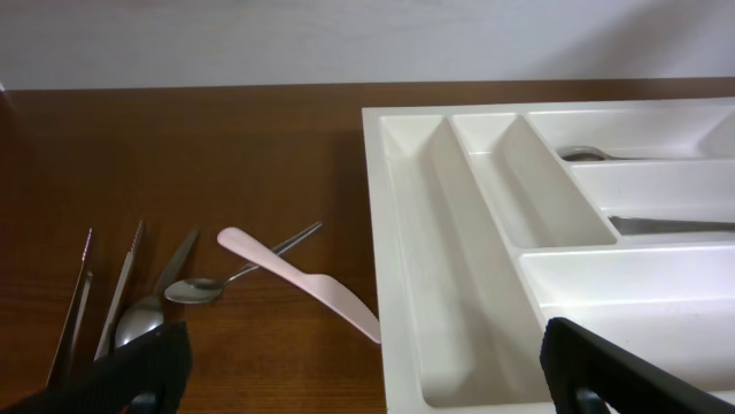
- fingers to the metal spoon at pixel (192, 291) forward along the gripper's pointing direction: 15.2 cm
- the tray at pixel (503, 253) approach-axis distance ahead of gripper: 14.9 cm
- end effector lateral offset to the metal spoon at pixel (192, 291): left by 13.2 cm
- the tray at pixel (503, 253) lateral offset from jaws: right by 9.5 cm
